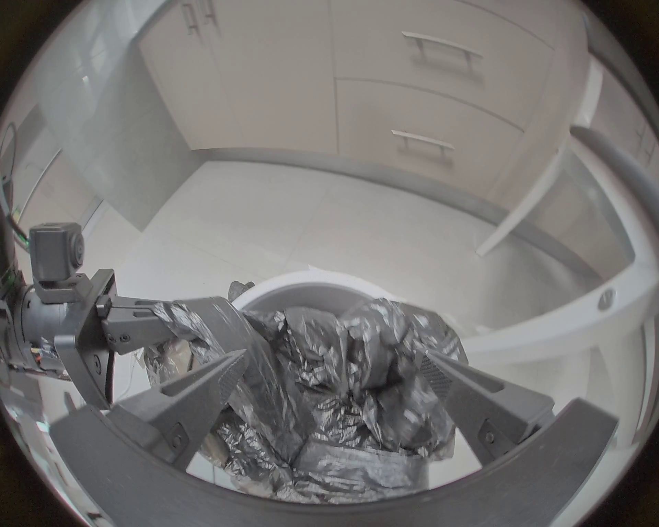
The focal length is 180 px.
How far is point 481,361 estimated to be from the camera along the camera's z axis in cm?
31.5

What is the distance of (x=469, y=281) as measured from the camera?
1.348ft

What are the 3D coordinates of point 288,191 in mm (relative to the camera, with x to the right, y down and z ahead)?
(-145, -257, 593)

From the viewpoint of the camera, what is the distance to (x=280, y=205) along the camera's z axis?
1.852 ft

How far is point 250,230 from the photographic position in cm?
52.5

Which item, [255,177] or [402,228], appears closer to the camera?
[402,228]

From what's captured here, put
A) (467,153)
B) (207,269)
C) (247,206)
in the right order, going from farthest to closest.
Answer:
(247,206) → (207,269) → (467,153)

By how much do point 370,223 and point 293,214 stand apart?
24.0 centimetres

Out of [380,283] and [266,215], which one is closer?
[380,283]

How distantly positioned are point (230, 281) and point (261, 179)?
0.430 m

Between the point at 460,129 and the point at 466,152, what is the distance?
61 millimetres

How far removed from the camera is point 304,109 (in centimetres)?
39.2

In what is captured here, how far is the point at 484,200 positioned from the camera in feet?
1.438

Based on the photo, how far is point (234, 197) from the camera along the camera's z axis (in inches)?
23.80

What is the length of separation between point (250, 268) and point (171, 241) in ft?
1.319

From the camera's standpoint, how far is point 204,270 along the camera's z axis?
46.7 centimetres

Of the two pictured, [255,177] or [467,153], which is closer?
[467,153]

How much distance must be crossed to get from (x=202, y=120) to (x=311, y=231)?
659 millimetres

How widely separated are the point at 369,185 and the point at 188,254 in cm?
66.5

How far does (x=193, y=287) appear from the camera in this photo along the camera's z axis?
0.444 m

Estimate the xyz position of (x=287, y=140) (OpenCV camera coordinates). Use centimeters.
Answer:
(-14.1, -40.6, 50.4)

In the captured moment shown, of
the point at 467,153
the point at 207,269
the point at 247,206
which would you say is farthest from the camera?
the point at 247,206

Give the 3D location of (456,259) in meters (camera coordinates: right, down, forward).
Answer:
(0.360, -0.014, 0.442)
